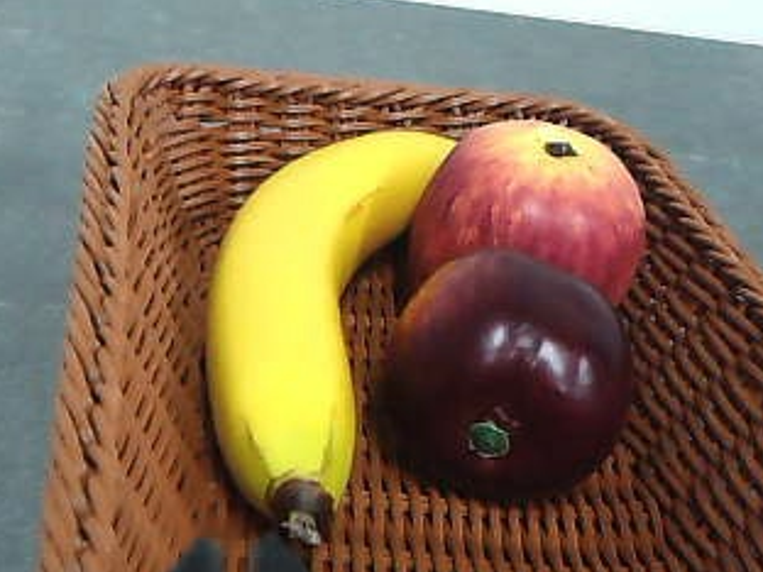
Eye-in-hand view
For a 3 inches opening, is the dark purple fruit narrow enough? Format: JSON
Answer: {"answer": true}
Report the point-to-point distance between the banana @ x=277, y=363 and the dark purple fruit @ x=509, y=363. Report lengths in inches. Format: JSON
Answer: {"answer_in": 2.3}
Do you think the red-orange apple @ x=531, y=187 or the banana is closer to the camera? Format: JSON
Answer: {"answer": "banana"}
